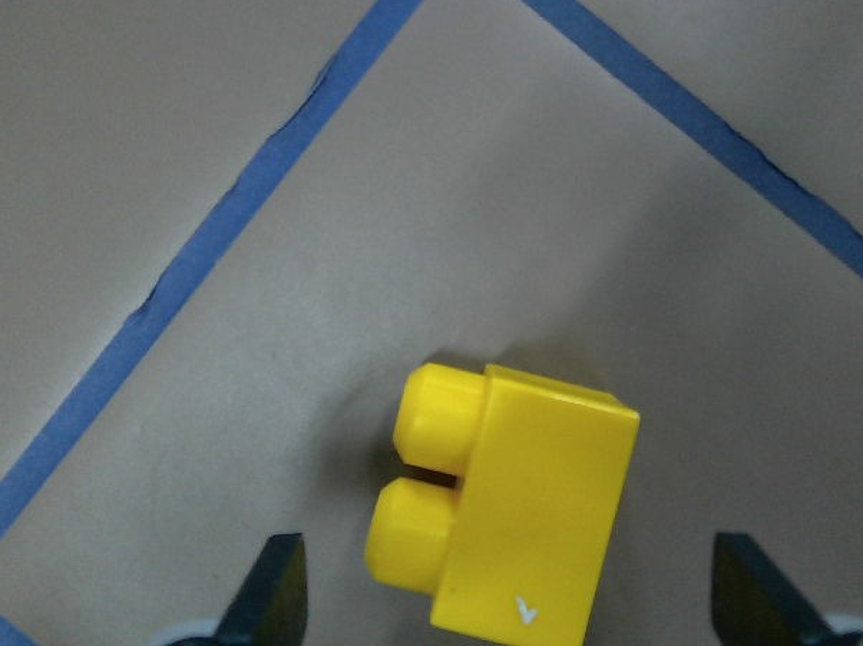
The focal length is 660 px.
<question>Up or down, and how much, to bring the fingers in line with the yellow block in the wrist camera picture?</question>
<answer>Down by 0.1 cm.</answer>
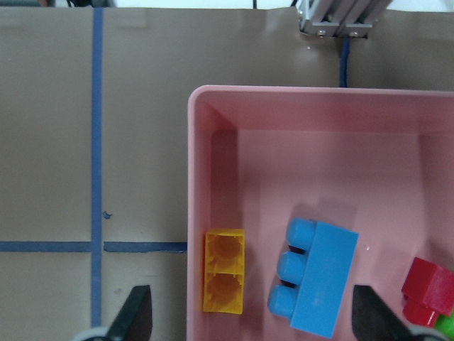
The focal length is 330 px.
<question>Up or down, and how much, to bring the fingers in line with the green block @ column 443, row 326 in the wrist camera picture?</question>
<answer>Down by 9.9 cm.</answer>
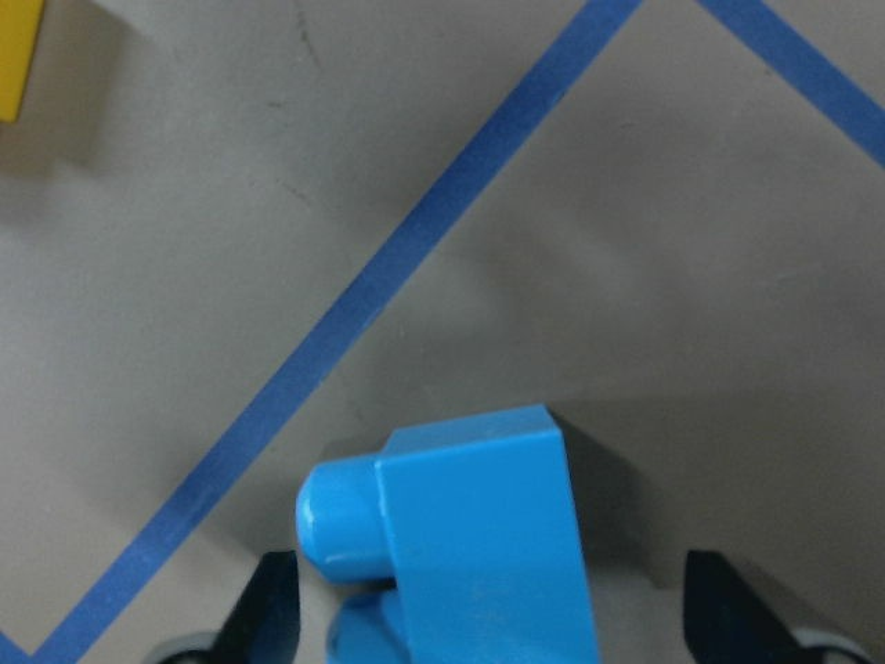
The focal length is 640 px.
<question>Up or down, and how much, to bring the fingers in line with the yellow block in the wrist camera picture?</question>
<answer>Up by 12.9 cm.</answer>
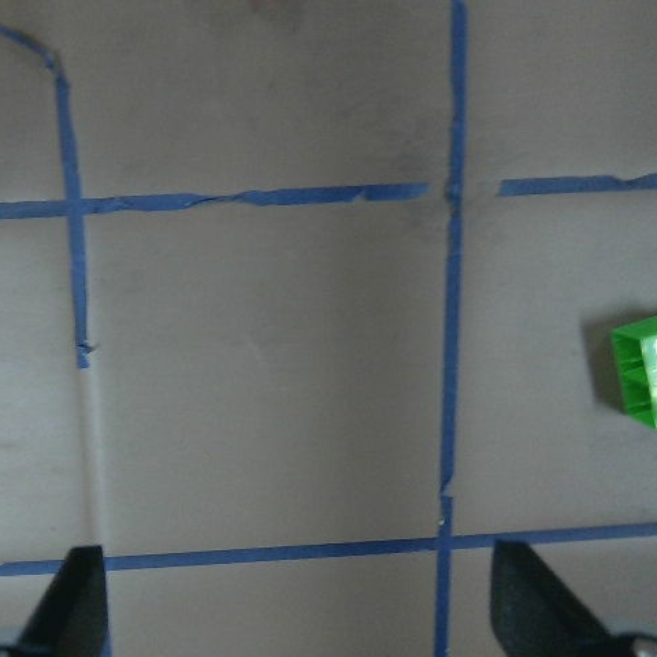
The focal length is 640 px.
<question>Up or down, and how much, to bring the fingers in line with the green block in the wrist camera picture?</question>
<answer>Up by 2.1 cm.</answer>
